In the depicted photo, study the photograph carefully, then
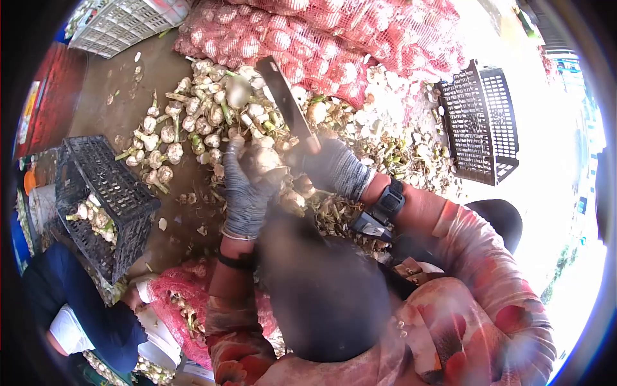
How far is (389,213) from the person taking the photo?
27.4 centimetres

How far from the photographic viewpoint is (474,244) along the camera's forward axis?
0.201 m

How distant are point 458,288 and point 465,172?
61.6cm

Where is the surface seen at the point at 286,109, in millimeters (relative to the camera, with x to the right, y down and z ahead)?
(-34, -127, 265)

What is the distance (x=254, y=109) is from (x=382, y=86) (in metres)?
0.342

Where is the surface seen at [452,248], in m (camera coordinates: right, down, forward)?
(0.208, 0.075, 0.226)

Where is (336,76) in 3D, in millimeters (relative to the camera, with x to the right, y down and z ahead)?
(62, -278, 392)

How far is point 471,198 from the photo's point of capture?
0.693 metres

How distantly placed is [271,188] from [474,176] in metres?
0.703

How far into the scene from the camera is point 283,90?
241 mm

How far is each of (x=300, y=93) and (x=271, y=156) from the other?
0.282 meters

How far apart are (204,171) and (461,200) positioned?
1.000 metres

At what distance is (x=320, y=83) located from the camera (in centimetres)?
42.0

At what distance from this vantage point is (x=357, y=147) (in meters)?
0.531

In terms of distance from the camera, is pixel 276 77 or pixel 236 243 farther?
pixel 236 243

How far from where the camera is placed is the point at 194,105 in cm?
42.4

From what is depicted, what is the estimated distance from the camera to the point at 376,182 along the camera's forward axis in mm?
273

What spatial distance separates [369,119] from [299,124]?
0.315m

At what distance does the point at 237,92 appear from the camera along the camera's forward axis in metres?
0.411
